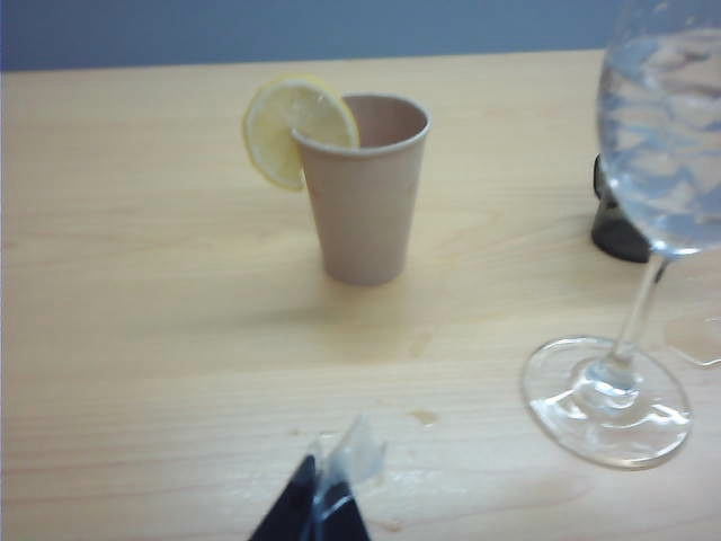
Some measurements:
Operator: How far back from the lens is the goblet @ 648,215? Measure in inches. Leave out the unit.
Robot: 6.8
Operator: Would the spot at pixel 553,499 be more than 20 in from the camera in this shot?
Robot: No.
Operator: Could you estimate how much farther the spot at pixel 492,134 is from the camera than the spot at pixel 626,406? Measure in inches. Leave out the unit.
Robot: 9.4
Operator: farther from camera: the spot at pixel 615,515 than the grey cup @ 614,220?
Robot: No.
